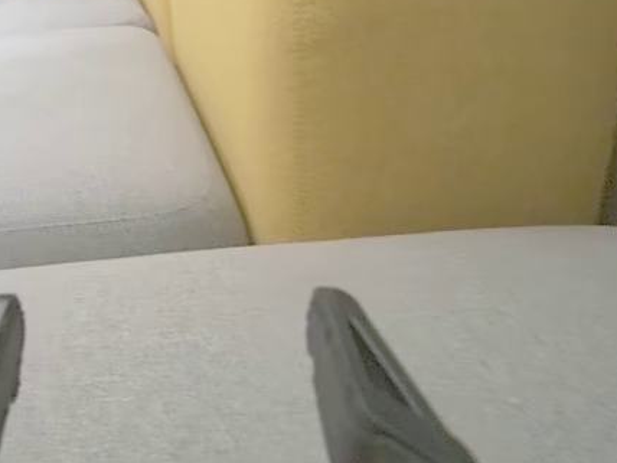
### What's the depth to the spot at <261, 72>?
25 inches

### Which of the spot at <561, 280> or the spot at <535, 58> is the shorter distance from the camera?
the spot at <561, 280>

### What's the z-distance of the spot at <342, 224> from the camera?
26 inches

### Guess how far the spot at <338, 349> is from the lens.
4 inches

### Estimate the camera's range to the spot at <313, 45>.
23 inches

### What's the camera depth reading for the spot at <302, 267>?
19 inches

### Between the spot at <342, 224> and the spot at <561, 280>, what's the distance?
9 inches

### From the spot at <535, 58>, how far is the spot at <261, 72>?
9 inches

